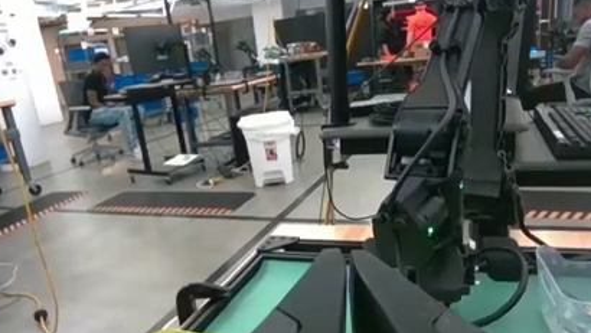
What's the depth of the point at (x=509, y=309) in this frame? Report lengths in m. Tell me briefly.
0.55 m or so.

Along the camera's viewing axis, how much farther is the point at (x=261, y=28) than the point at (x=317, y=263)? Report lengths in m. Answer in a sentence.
That's about 5.83 m.

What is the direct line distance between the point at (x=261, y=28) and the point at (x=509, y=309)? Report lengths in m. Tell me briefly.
Roughly 5.74 m in a straight line.

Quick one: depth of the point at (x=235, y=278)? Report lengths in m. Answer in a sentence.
The camera is 0.73 m from the point at (x=235, y=278).

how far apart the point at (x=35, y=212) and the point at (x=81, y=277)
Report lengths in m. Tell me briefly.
About 1.70 m apart.

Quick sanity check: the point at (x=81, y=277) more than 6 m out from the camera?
No

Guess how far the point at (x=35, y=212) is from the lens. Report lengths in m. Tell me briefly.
Estimated at 4.25 m.

